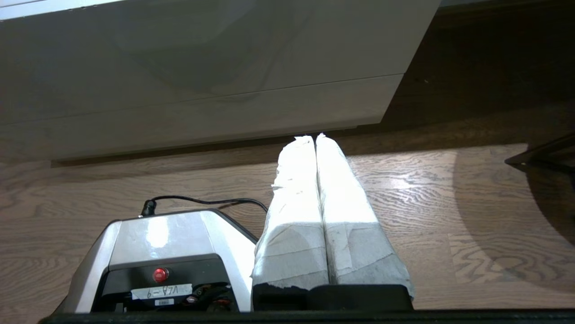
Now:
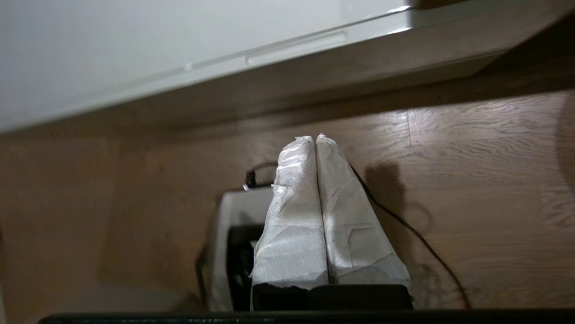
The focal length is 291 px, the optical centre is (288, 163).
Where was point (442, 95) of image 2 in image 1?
[358, 146]
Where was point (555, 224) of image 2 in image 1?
[466, 276]
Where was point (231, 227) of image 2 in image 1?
[108, 267]
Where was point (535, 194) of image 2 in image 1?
[445, 244]
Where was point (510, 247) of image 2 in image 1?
[430, 304]
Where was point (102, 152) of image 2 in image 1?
out of view
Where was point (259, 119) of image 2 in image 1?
[174, 159]
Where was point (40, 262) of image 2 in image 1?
out of view
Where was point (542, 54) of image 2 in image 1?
[434, 118]
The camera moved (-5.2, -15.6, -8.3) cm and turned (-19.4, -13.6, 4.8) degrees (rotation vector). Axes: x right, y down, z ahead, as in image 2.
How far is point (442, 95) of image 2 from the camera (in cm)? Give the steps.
In image 1: (358, 146)
Lens distortion: small
With the camera's turn undone = (358, 146) rotated by (19.4, 13.6, -4.8) degrees = (442, 23)
Disparity in y = 23 - 95 = -72 px
Pixels from centre = 23 - 163 = -140 px
Depth = (focal length * move down - pixels from centre * move ahead) / disparity = (291 * (-15.6) - (-140) * (-8.3)) / (-72) = (-4539.6 - 1162) / (-72) = -5701.6 / (-72) = 79.2 cm
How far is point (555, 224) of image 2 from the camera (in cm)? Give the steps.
In image 1: (466, 276)
Lens distortion: small
With the camera's turn undone = (466, 276) rotated by (19.4, 13.6, -4.8) degrees = (568, 163)
Disparity in y = 163 - 224 = -61 px
Pixels from centre = 163 - 163 = 0 px
Depth = (focal length * move down - pixels from centre * move ahead) / disparity = (291 * (-15.6) - 0 * (-8.3)) / (-61) = (-4539.6 - 0) / (-61) = -4539.6 / (-61) = 74.4 cm
